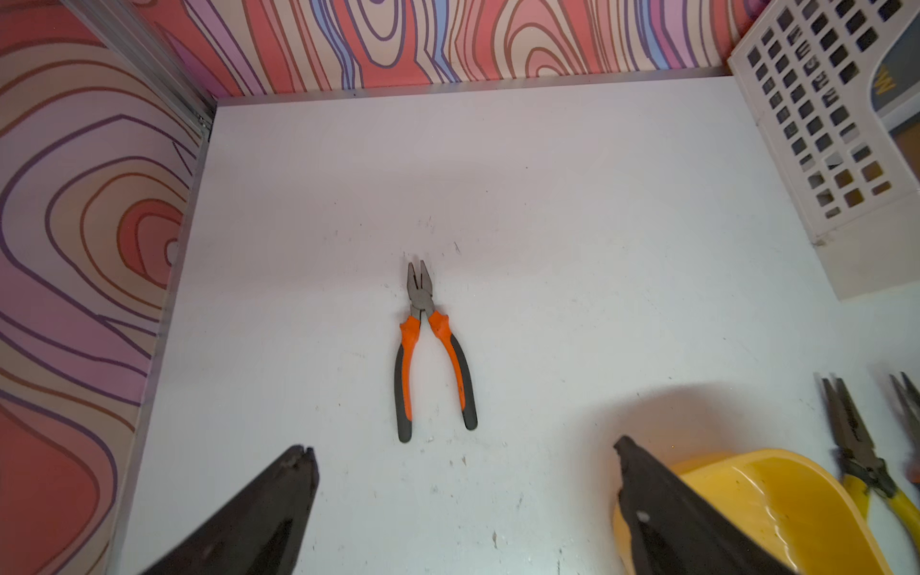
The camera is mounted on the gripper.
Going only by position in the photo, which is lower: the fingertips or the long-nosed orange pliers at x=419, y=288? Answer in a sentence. In the photo, the fingertips appear lower than the long-nosed orange pliers at x=419, y=288.
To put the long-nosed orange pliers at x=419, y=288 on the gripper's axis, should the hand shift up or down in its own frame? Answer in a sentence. It's down.
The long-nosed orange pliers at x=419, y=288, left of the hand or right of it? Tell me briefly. Looks like left.
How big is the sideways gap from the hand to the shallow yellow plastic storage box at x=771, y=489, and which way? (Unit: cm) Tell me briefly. Just about 26.7 centimeters to the right.
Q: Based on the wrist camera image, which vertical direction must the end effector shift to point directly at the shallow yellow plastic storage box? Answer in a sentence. The answer is down.
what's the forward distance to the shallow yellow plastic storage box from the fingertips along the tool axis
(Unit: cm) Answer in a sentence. I'd say 10.8 centimeters.
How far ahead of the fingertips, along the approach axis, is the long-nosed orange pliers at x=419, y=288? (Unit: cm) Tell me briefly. 23.8 centimeters more.
